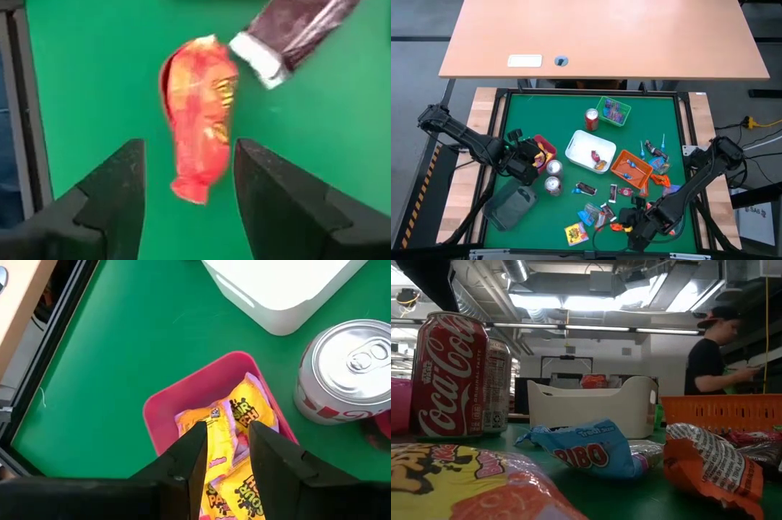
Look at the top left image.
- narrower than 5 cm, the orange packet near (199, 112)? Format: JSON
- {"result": true}
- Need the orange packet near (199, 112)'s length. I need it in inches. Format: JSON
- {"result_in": 3.0}
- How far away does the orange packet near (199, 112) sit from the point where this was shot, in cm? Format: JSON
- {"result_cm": 16.8}
